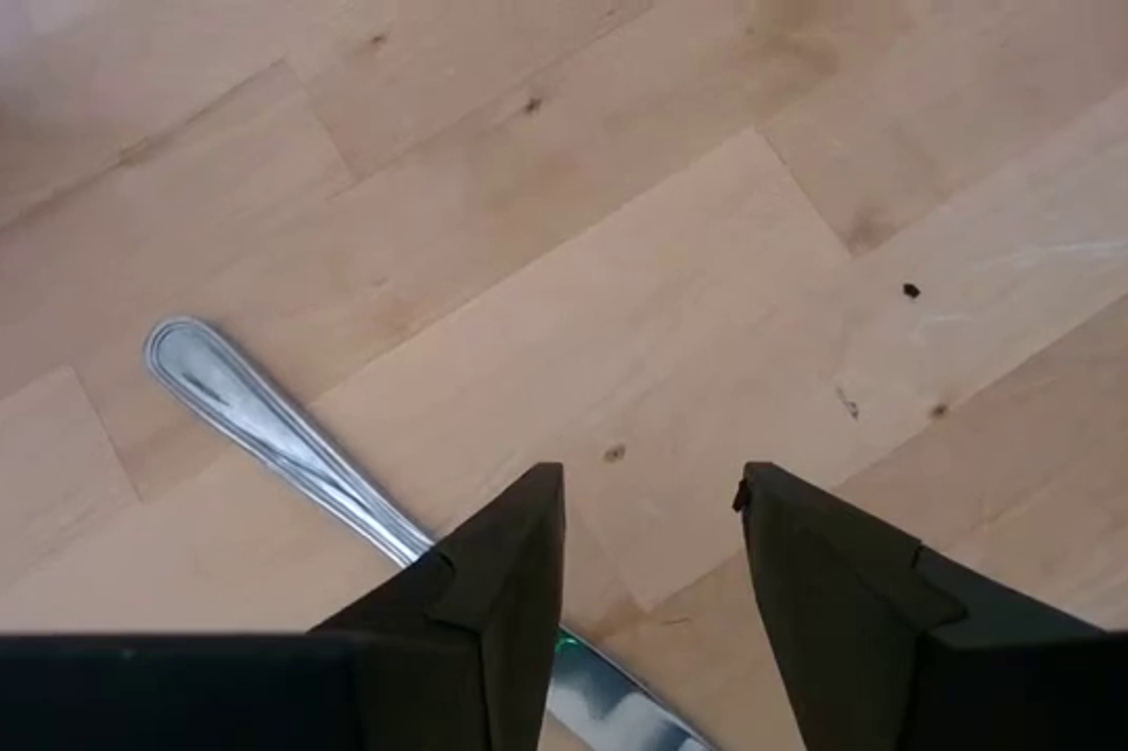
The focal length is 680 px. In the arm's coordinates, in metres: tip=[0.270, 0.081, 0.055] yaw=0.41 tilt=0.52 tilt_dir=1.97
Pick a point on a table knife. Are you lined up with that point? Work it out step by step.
Table knife: pixel (233, 398)
Where the gripper would land: (633, 501)
Offset right in the image ~ -0.106 m
Offset up in the image ~ 0.027 m
Image right, in the arm's axes = (cos(yaw), sin(yaw)) = (cos(0.41), sin(0.41)) = (0.917, 0.399)
Image up, in the arm's axes = (-sin(yaw), cos(yaw)) = (-0.399, 0.917)
Move = offset right * image right + offset up * image up = -0.106 * (0.917, 0.399) + 0.027 * (-0.399, 0.917) = (-0.108, -0.018) m
Goal = tip + move = (0.270, 0.081) + (-0.108, -0.018) = (0.162, 0.063) m
Length of the move = sqrt((-0.108)**2 + (-0.018)**2) = 0.109 m
Lined up (within 0.02 m)? 0.109 >= 0.02, so no
